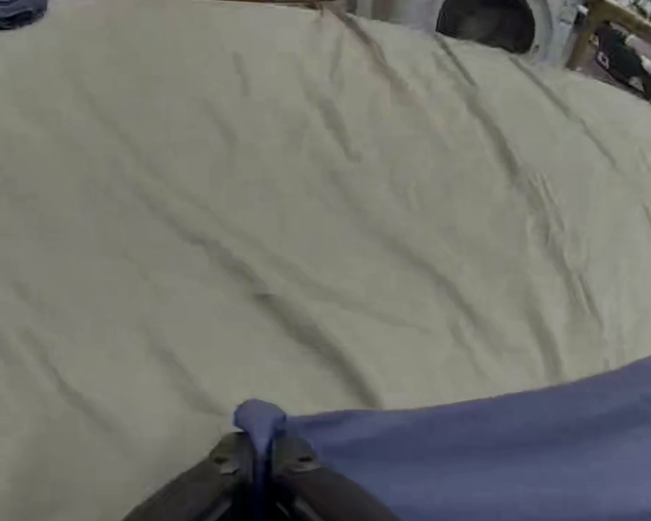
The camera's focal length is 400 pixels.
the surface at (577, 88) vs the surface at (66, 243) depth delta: 41.2 centimeters
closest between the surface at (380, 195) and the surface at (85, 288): the surface at (85, 288)
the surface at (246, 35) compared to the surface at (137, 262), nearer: the surface at (137, 262)
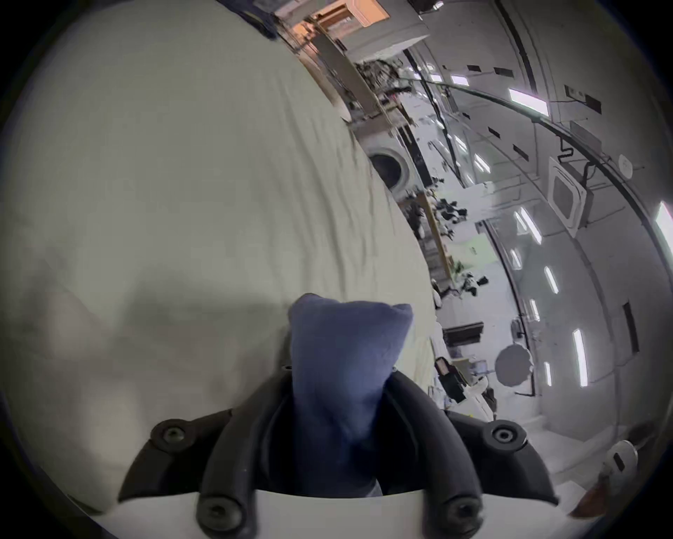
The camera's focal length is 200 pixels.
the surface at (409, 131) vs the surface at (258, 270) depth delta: 90.5 centimeters
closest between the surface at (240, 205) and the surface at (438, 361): the surface at (240, 205)
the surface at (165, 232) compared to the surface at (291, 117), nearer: the surface at (165, 232)
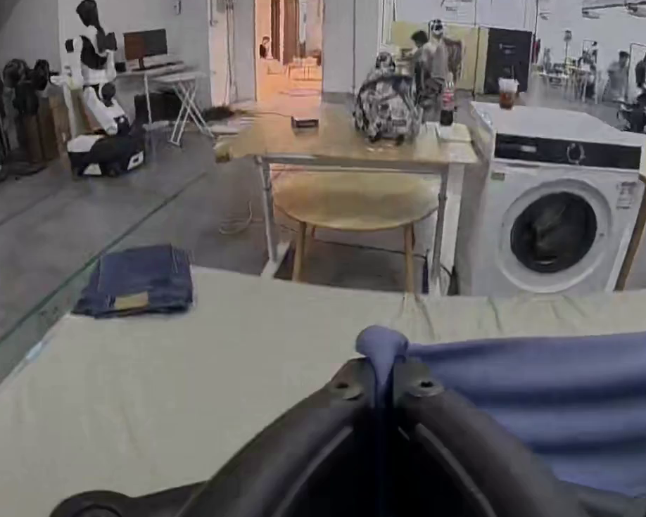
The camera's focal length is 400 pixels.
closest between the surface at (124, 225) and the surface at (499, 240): the surface at (499, 240)
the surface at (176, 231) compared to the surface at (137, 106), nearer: the surface at (176, 231)
